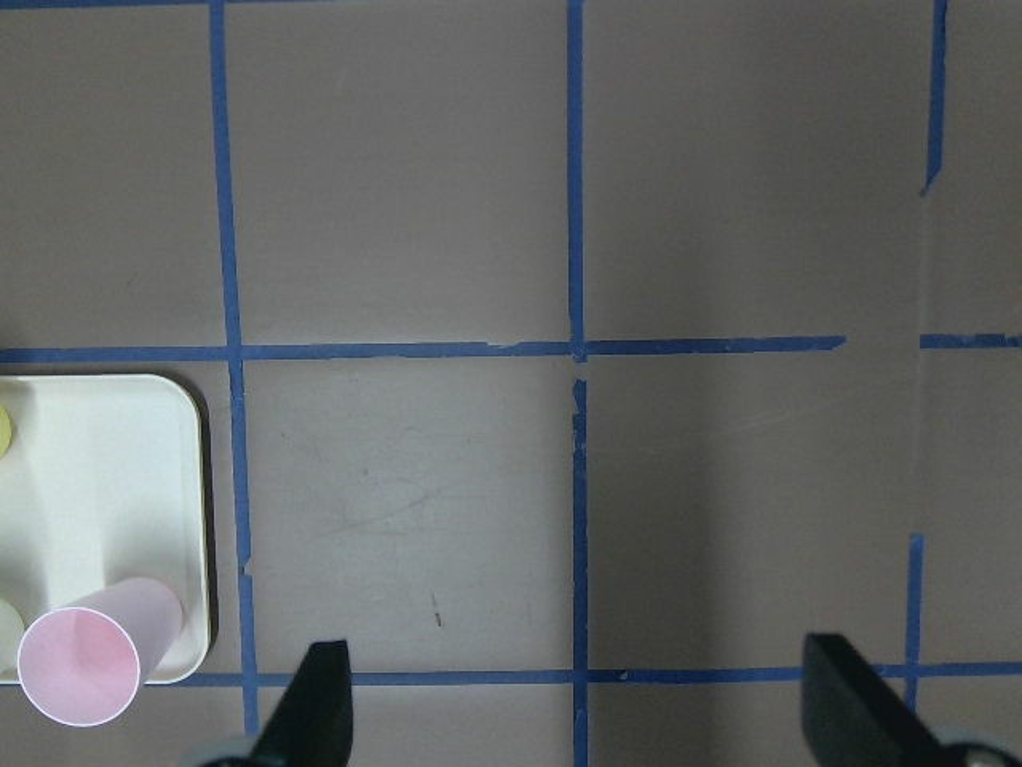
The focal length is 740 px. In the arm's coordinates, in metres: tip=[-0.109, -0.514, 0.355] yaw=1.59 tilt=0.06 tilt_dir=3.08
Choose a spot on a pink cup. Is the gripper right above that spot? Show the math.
Pink cup: pixel (87, 654)
Where the gripper would land: (535, 440)
Gap right in the image ~ -0.289 m
Gap up in the image ~ -0.123 m
Image right, in the arm's axes = (cos(yaw), sin(yaw)) = (cos(1.59), sin(1.59)) = (-0.019, 1.000)
Image up, in the arm's axes = (-sin(yaw), cos(yaw)) = (-1.000, -0.019)
Move = gap right * image right + gap up * image up = -0.289 * (-0.019, 1.000) + (-0.123) * (-1.000, -0.019) = (0.128, -0.287) m
New position = tip + move = (-0.109, -0.514) + (0.128, -0.287) = (0.019, -0.801) m
Distance to move = sqrt(0.128**2 + (-0.287)**2) = 0.314 m
Lined up (within 0.02 m)? 0.314 >= 0.02, so no
